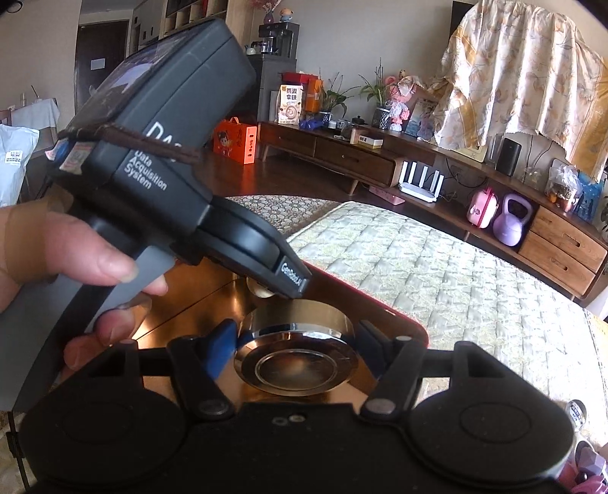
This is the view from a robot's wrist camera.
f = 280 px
<question>How far does the point at 60,335 lie from the point of view of this shot?
1) 0.05 m
2) 0.02 m
3) 0.03 m
4) 0.08 m</question>
<answer>4) 0.08 m</answer>
<question>Does the point at 136,180 appear deeper in the image than the point at 291,114?
1) No
2) Yes</question>
<answer>1) No</answer>
<question>Give the 3D distance separating the point at 60,335 and the point at 357,92.
1) 0.21 m
2) 0.98 m
3) 0.45 m
4) 2.14 m</question>
<answer>4) 2.14 m</answer>
<question>Relative to the camera, is the point at 320,218 farther off than the point at 357,92?
1) Yes
2) No</question>
<answer>2) No</answer>
